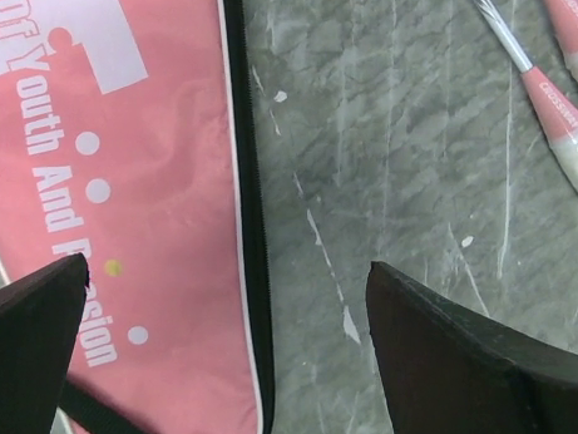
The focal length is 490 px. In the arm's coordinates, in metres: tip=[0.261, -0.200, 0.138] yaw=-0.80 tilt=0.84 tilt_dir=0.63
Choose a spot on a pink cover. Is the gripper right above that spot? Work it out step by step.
Pink cover: pixel (55, 37)
Spot straight below the gripper: (203, 233)
Error right in the image ~ -0.072 m
Error up in the image ~ 0.097 m
Image right, in the arm's axes = (cos(yaw), sin(yaw)) = (cos(-0.80), sin(-0.80)) = (0.697, -0.717)
Image up, in the arm's axes = (-sin(yaw), cos(yaw)) = (0.717, 0.697)
Move = error right * image right + error up * image up = -0.072 * (0.697, -0.717) + 0.097 * (0.717, 0.697) = (0.019, 0.119) m
Target = tip + move = (0.261, -0.200) + (0.019, 0.119) = (0.280, -0.081) m
Distance to move = sqrt(0.019**2 + 0.119**2) = 0.121 m
Lined up (within 0.02 m)? 0.121 >= 0.02, so no
